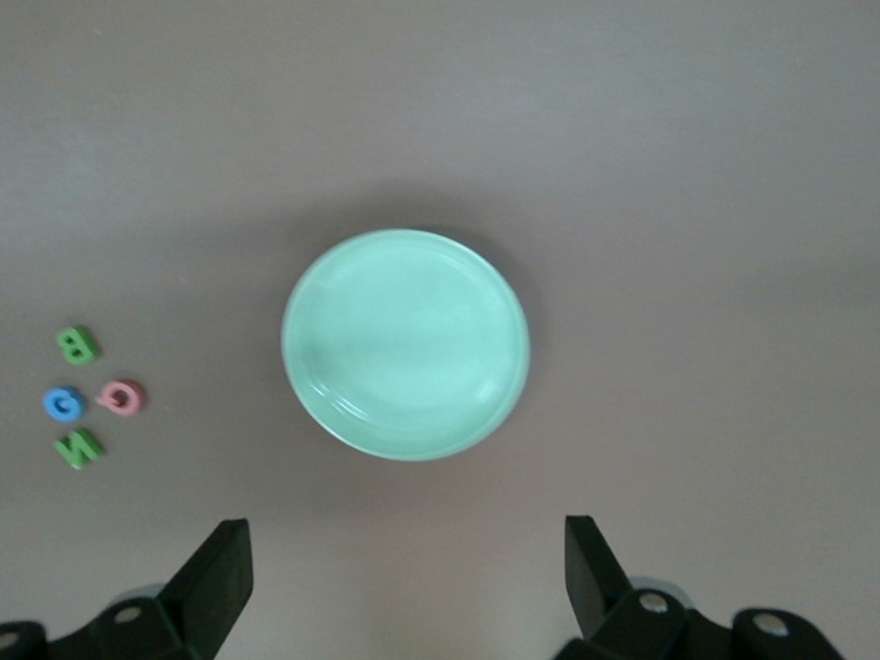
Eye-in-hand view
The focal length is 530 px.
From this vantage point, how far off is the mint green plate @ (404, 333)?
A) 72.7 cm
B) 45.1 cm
B)
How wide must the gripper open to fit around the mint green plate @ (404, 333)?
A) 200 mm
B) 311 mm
A)
